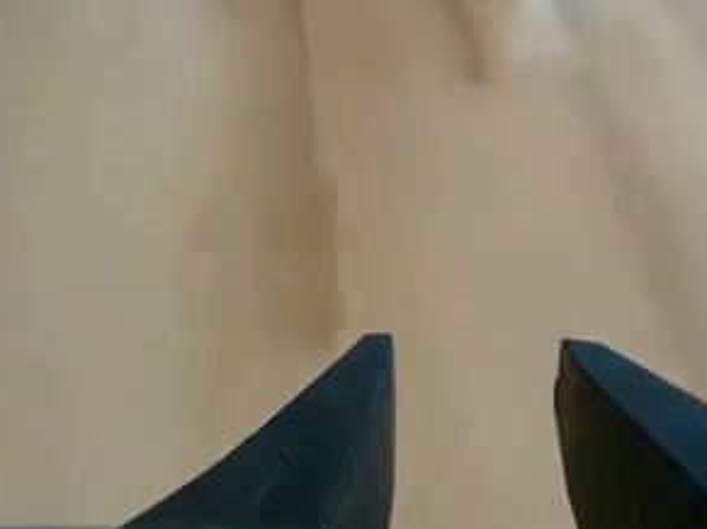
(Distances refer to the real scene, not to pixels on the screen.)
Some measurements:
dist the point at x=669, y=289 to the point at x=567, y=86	0.12 meters
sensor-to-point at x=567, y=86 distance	0.35 meters
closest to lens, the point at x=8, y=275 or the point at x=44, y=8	the point at x=8, y=275
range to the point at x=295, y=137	0.29 meters
